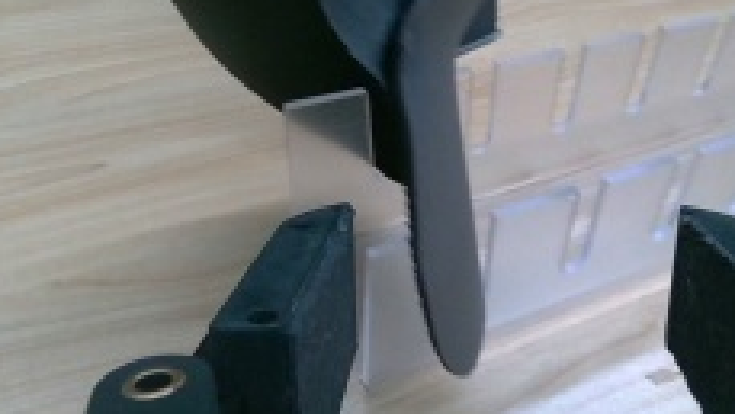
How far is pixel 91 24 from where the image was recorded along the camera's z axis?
1.200ft

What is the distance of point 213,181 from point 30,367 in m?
0.10

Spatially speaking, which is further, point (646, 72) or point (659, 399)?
point (646, 72)

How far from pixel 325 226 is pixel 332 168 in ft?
0.47

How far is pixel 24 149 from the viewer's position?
0.30 m

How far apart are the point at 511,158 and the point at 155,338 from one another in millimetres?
148

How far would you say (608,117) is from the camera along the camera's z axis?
0.933 feet

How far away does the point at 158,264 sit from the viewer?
25.7 cm

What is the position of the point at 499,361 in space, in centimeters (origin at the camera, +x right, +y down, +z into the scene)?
(4.5, 5.2, 23.0)

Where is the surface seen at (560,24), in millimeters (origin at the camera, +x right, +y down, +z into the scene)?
(111, -106, 391)

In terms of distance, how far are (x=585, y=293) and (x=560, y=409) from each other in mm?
51

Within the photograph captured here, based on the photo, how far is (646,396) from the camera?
0.727 feet

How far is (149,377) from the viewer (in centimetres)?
7.1

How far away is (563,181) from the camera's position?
0.29 meters

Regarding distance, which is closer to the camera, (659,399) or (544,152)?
(659,399)

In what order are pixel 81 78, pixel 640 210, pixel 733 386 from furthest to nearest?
pixel 81 78
pixel 640 210
pixel 733 386

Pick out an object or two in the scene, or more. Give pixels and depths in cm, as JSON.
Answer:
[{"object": "rack", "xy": [685, 158], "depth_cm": 20.8}]

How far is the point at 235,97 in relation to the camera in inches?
12.96
